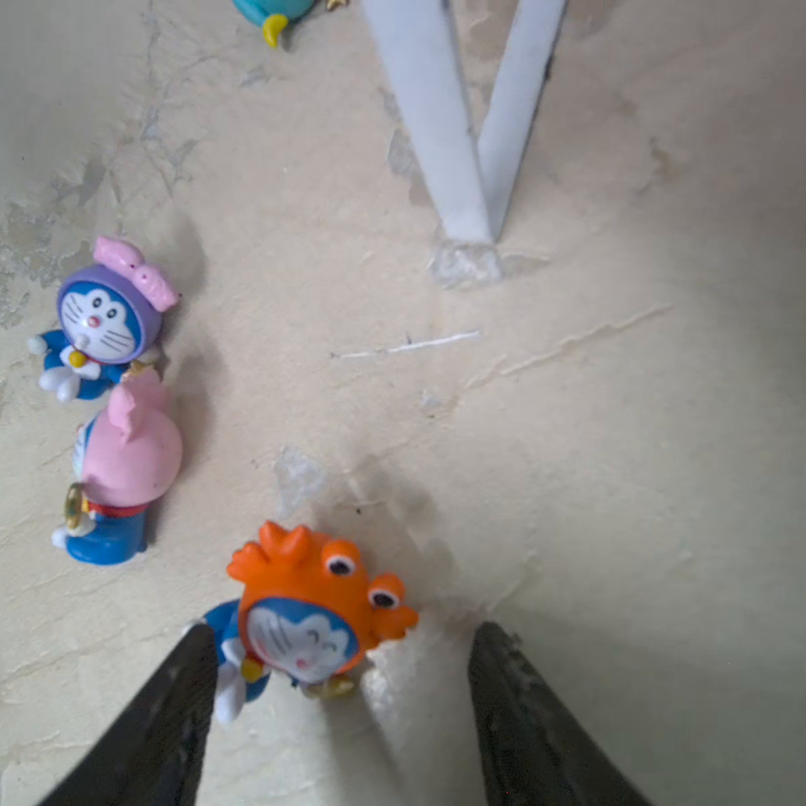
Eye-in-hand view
(1) Which side edge of the image is the orange-hooded figurine near 310,622 not nearer to than the purple-hooded figurine near 102,321, left or right?
Solution: left
(2) In a horizontally flipped copy of this photo, which side would the orange-hooded figurine near 310,622 be on compared with the purple-hooded figurine near 102,321, left or right?
Solution: left
(3) If a level laser beam moves upward across the image from its bottom, which of the orange-hooded figurine near 310,622 or the purple-hooded figurine near 102,321 does it cross first?
Solution: the orange-hooded figurine
(4) Which of the pink-hooded figurine near 125,454 or the orange-hooded figurine near 310,622 has the larger y coordinate if y increases upward in the image?
Solution: the pink-hooded figurine
(5) If someone wrongly assumed the purple-hooded figurine near 102,321 and the orange-hooded figurine near 310,622 were equally far from the camera, would they underestimate or overestimate how big the orange-hooded figurine near 310,622 is compared with the purple-hooded figurine near 102,321?
Solution: overestimate
